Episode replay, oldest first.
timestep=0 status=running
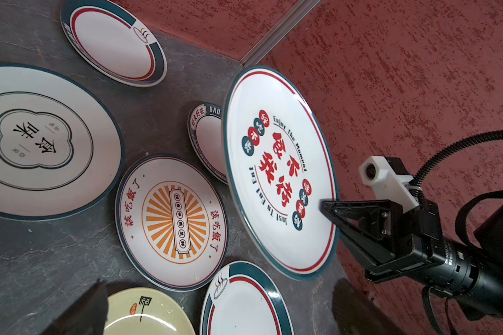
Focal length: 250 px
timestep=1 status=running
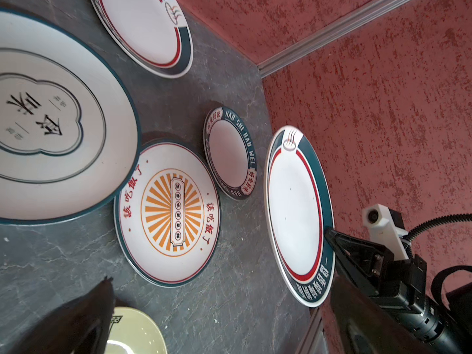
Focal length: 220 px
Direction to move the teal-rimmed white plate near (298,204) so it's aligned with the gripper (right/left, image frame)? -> Left.
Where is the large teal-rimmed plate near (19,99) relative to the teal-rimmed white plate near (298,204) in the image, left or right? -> Left.
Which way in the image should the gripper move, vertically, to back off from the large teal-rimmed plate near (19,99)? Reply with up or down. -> Down.
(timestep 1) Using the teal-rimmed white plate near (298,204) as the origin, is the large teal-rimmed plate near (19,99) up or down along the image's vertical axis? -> Up.
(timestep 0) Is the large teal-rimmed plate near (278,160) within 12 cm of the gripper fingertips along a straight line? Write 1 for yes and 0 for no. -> 0
